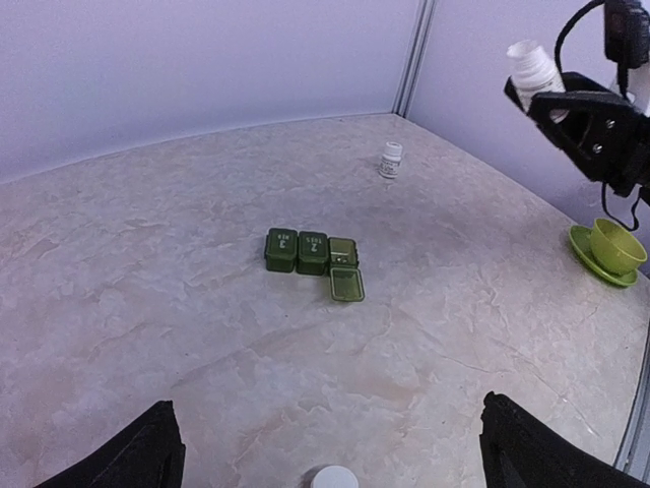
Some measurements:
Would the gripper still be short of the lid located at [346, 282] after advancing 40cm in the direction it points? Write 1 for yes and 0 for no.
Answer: 0
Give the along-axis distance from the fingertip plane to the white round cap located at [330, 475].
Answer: 4.7cm.
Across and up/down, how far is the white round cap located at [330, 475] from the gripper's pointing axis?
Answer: Right by 0.2cm, down by 12.6cm.
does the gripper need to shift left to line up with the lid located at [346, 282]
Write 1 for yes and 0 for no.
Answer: 0
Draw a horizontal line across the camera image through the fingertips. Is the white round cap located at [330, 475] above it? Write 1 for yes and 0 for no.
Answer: 0.
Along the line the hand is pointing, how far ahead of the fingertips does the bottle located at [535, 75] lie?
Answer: 15.3cm.
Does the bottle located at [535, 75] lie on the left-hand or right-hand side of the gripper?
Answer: Right.
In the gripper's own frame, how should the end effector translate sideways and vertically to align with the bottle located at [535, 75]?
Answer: Right by 13.5cm, up by 10.3cm.
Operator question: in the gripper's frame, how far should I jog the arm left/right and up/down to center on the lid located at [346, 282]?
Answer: Right by 1.8cm, down by 8.4cm.
